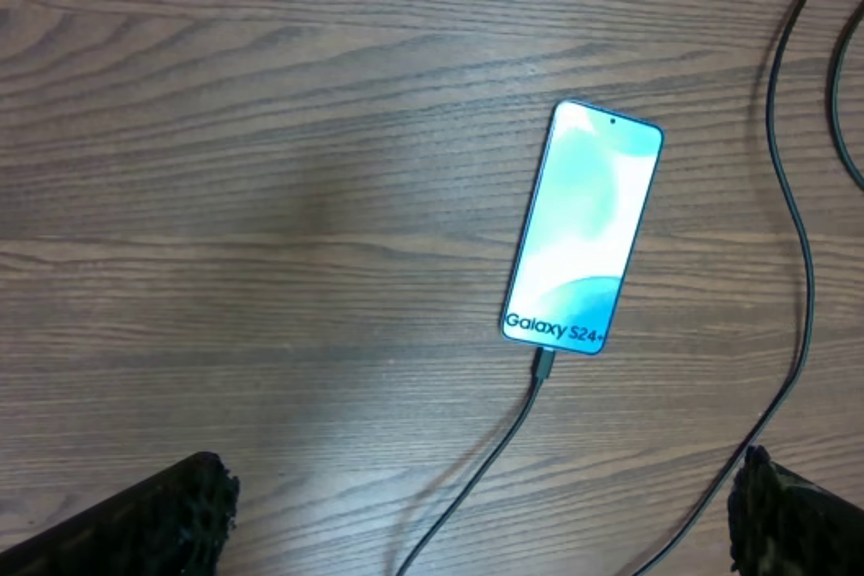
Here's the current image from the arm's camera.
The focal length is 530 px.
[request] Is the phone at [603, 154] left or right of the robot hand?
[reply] right
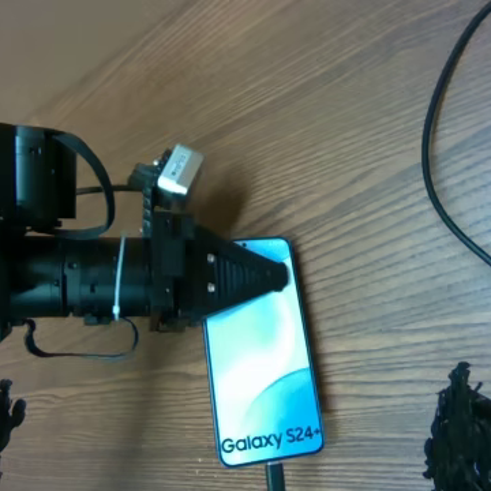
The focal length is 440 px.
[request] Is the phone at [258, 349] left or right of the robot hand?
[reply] right
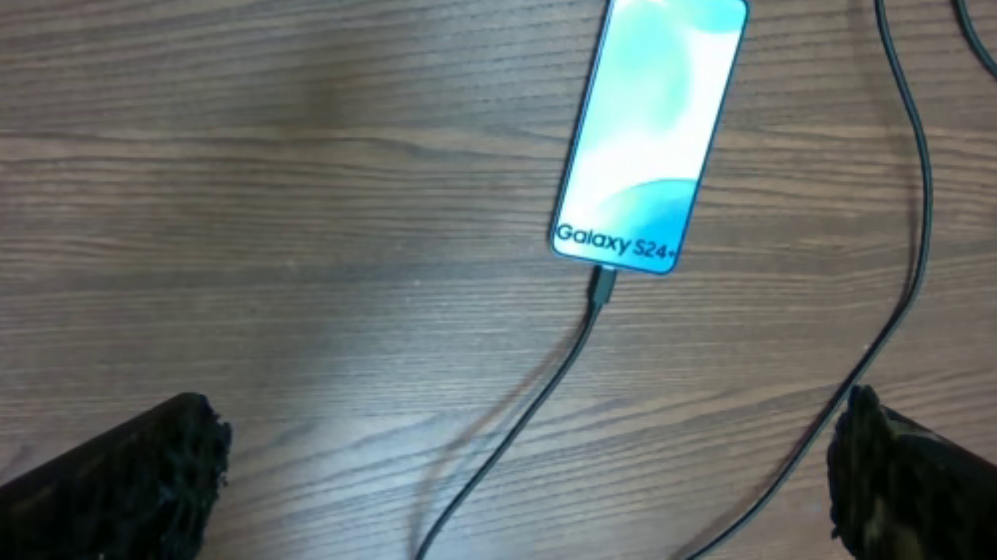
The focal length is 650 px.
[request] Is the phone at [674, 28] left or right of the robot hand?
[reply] right
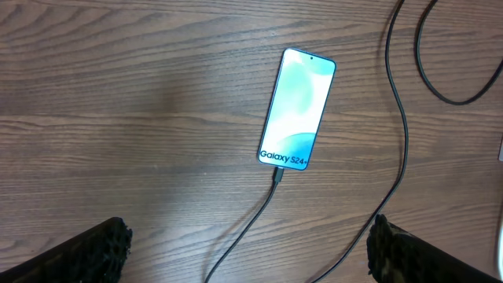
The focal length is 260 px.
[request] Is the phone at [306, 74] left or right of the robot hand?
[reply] right
